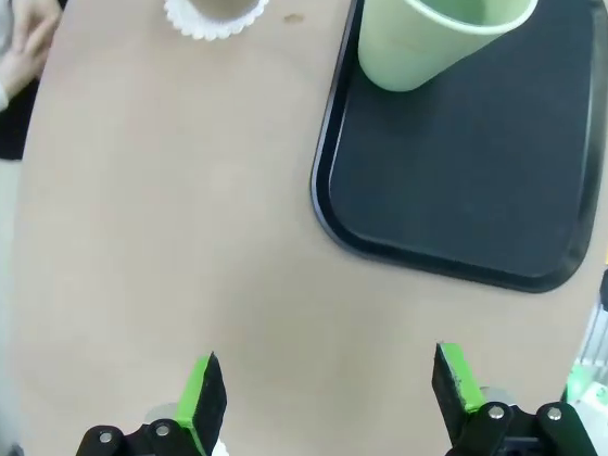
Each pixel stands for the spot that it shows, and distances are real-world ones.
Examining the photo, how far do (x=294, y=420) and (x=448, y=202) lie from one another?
23.4 centimetres

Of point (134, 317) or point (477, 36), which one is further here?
point (134, 317)

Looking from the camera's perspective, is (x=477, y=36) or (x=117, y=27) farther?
(x=117, y=27)

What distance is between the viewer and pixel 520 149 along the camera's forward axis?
30.4 centimetres

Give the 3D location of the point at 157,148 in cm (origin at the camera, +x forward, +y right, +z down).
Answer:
(30.9, -12.2, -6.6)

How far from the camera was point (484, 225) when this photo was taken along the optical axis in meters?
0.310

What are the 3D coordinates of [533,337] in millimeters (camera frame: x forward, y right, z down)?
(319, 216, 104)

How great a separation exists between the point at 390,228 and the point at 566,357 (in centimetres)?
23.4

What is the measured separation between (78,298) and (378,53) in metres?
0.323

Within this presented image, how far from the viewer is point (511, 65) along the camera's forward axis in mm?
298

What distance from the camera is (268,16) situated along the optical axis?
29.9 centimetres

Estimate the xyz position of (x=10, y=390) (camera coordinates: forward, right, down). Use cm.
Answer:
(130.0, -131.4, 72.5)

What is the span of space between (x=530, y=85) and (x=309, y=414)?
0.357m

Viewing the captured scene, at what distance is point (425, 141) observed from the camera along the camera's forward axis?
30.5 centimetres

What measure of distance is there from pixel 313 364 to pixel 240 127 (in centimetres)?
20.6

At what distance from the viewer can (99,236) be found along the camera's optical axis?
0.316m

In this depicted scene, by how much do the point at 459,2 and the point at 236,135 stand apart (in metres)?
0.197

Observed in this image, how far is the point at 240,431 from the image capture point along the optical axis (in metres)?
0.329

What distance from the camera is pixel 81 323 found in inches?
12.70

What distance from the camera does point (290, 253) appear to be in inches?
12.41

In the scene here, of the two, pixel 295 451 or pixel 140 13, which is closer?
pixel 140 13
